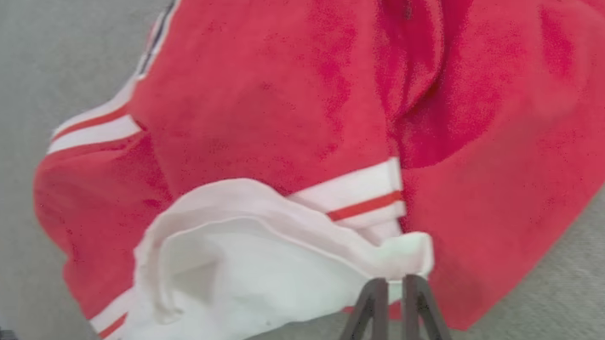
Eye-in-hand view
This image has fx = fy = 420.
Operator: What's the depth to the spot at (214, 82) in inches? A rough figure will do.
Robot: 6
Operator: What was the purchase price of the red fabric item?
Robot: The price of the red fabric item cannot be determined from the photo.
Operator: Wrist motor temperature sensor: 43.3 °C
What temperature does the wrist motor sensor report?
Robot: The wrist motor sensor reports a temperature of 43.3 °C.
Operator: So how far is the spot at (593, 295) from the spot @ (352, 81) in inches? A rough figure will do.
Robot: 5
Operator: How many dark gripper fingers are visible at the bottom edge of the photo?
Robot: Two fingers
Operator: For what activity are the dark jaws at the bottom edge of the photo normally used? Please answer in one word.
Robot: Gripping
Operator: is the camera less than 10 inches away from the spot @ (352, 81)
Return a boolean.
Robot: true
